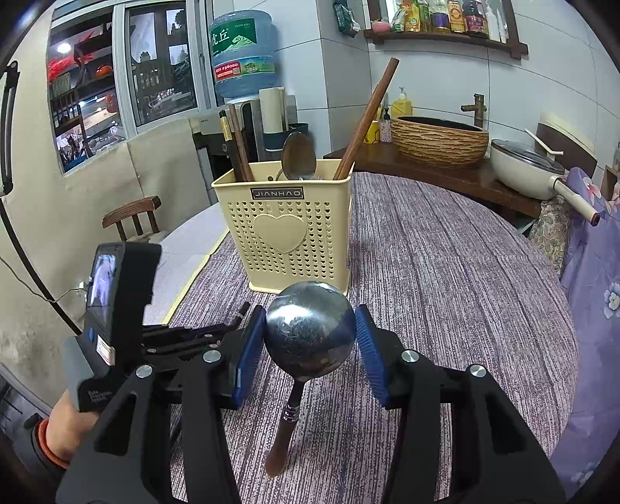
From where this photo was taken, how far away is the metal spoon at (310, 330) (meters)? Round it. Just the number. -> 0.11
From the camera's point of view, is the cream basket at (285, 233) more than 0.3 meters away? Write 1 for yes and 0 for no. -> 0
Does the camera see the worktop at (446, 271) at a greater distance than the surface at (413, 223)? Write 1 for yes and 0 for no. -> 0
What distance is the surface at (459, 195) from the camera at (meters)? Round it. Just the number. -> 0.50
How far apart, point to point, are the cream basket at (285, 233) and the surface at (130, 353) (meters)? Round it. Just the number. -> 0.18
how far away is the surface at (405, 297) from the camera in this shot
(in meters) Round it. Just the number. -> 0.28
